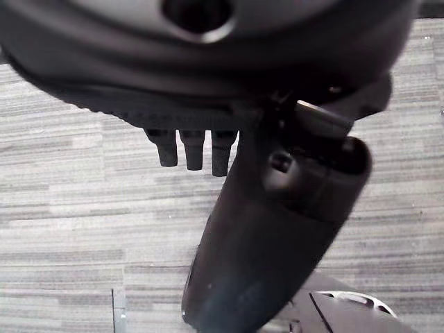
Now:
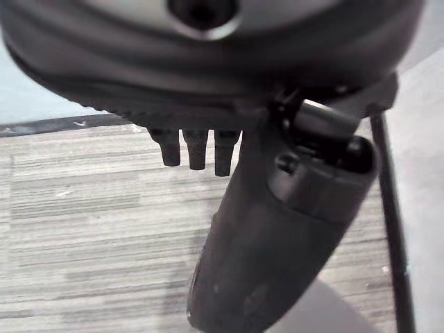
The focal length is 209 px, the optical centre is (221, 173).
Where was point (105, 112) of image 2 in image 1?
moved
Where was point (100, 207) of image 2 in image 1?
moved
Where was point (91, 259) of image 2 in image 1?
[11, 169]
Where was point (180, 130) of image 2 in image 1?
on the gripper
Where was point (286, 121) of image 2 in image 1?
on the gripper
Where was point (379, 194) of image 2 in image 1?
hidden
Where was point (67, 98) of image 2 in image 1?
on the gripper
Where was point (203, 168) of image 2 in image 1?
on the gripper
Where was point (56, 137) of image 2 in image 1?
out of view
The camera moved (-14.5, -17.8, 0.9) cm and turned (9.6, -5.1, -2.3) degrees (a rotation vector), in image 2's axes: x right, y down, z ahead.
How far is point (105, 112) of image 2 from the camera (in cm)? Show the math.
Match in image 1: it moved, so can't triangulate
Depth: about 4.9 cm
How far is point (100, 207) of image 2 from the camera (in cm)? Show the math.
Match in image 1: it moved, so can't triangulate
Depth: about 4.9 cm
